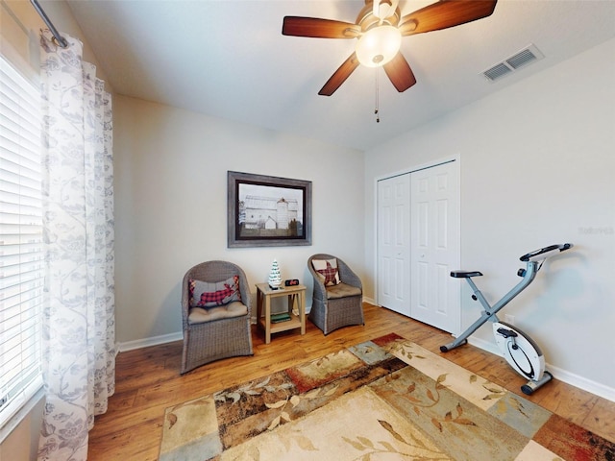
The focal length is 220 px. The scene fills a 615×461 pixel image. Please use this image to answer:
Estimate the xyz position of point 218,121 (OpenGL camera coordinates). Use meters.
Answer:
(-1.11, 1.37, -2.70)

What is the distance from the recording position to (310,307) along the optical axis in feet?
10.6

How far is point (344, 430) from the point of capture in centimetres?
136

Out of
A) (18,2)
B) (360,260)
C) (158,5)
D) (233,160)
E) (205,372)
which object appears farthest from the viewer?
(360,260)

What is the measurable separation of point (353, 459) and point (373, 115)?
10.2 feet

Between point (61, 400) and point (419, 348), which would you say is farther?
point (419, 348)

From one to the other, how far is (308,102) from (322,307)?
2.40 meters

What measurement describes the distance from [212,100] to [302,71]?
1072mm

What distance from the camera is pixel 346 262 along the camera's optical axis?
361cm

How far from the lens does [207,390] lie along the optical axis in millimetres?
1724

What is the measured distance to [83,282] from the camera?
3.84 ft

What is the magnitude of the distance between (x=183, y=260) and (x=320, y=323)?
6.00ft

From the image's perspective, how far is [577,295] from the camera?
1.76 meters

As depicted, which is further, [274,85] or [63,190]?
[274,85]

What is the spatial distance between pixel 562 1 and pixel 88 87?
299cm

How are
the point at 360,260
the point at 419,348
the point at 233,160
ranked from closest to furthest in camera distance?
the point at 419,348
the point at 233,160
the point at 360,260

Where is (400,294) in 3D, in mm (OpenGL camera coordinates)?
(1399, -964, -3254)

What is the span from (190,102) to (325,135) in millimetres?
1763

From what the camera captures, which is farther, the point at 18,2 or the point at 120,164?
the point at 120,164

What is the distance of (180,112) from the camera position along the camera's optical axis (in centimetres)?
252

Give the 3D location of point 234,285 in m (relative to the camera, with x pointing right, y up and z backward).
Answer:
(-0.81, -0.62, -2.42)

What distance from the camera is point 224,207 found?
8.95 feet

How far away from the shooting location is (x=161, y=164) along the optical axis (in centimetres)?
244
